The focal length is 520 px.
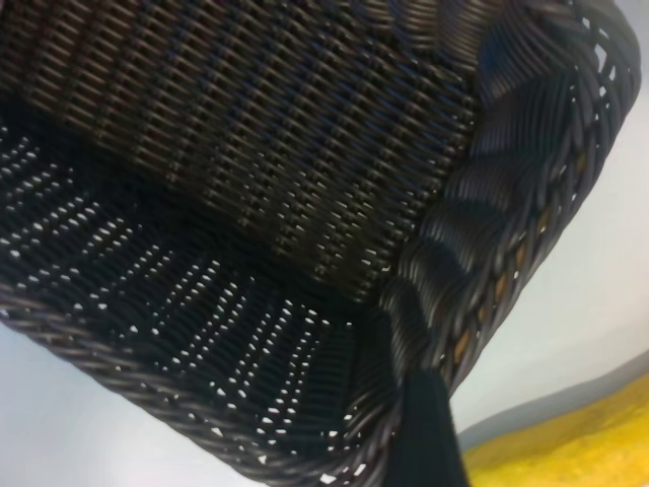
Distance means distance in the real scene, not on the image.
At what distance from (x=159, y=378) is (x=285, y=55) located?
0.500 feet

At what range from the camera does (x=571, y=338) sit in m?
0.237

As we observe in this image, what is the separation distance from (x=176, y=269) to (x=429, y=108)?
13.6 centimetres

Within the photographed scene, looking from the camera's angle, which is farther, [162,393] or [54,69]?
[54,69]

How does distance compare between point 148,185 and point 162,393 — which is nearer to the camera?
point 162,393

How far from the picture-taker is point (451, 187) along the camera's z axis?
0.229 metres

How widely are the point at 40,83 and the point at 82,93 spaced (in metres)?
0.023

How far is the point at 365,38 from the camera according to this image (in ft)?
0.782

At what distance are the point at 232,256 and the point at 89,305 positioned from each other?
0.235 ft

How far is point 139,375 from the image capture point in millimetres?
190

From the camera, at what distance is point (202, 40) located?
250mm

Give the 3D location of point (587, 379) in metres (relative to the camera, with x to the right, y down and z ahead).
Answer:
(0.117, 0.067, 0.237)

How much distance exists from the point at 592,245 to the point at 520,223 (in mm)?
94

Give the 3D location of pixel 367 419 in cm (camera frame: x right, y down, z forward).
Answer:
(1.4, 6.7, 18.6)

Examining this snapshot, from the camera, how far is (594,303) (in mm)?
235

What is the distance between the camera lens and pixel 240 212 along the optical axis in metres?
0.255

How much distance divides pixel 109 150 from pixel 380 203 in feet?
0.453

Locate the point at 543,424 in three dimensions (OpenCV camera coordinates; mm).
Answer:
(98, 88, 240)

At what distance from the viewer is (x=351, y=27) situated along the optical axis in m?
0.239

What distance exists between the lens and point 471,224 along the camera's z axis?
0.626 feet
